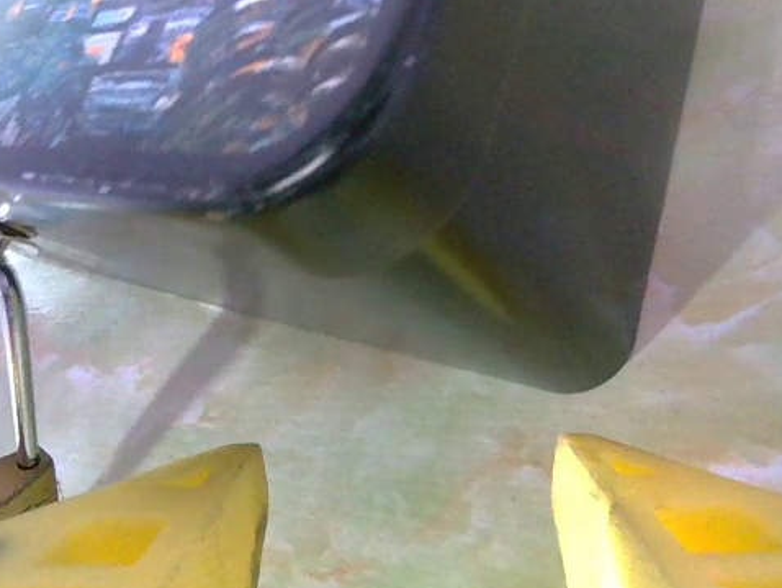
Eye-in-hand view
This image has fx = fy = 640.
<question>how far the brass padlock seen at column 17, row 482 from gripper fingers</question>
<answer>It's 0.106m.</answer>
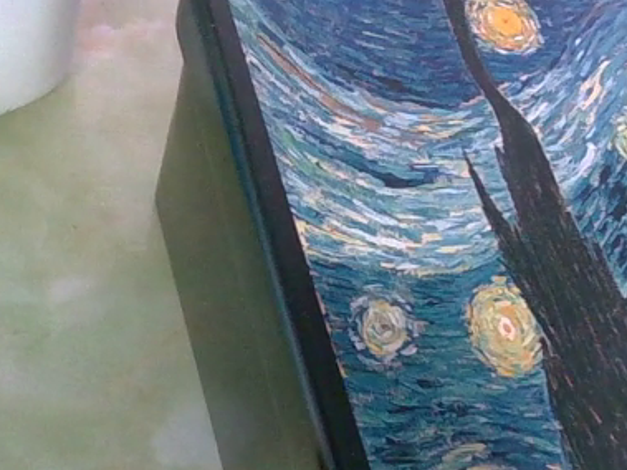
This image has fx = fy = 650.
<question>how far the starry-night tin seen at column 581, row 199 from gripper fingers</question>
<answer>It's 0.061m.</answer>
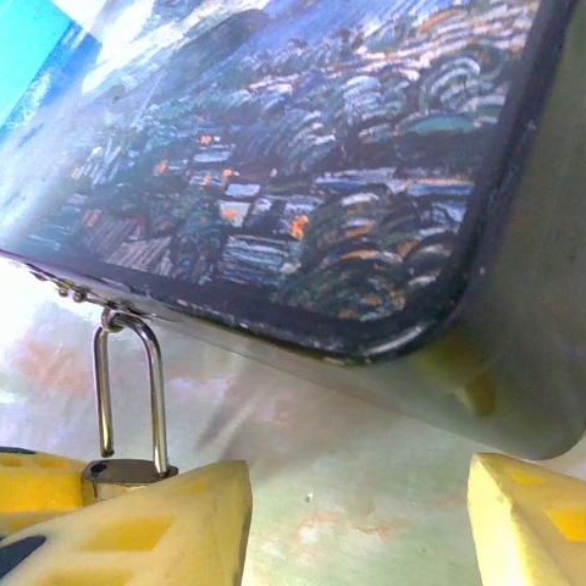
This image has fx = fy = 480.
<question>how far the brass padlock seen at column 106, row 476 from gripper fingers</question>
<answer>It's 0.110m.</answer>
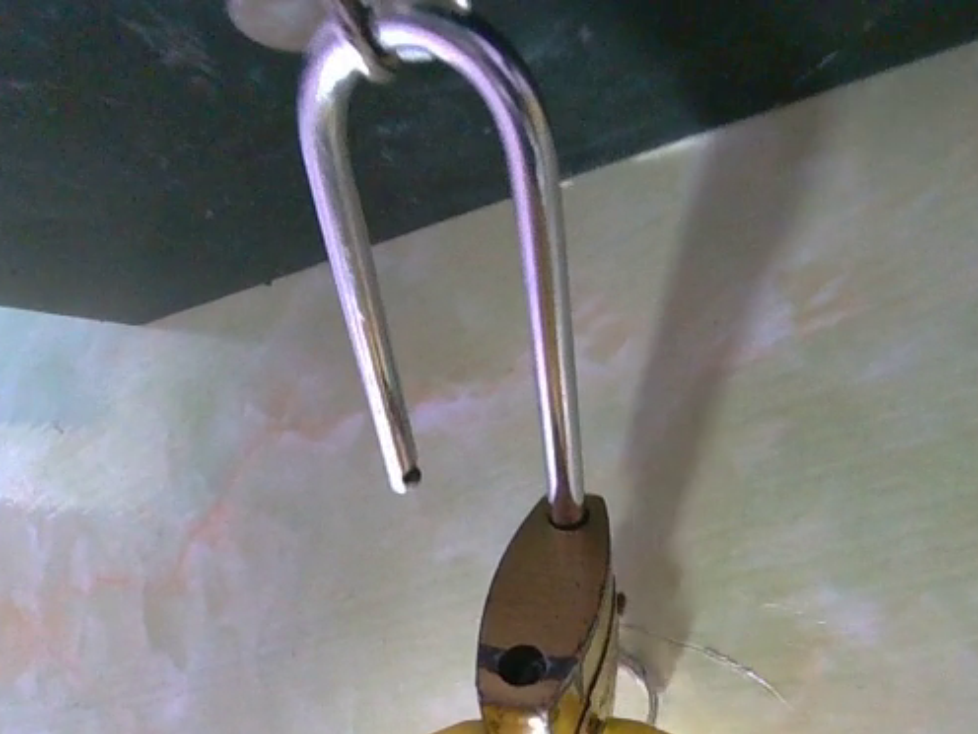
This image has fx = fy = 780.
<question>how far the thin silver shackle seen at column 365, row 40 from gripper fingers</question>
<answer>It's 0.074m.</answer>
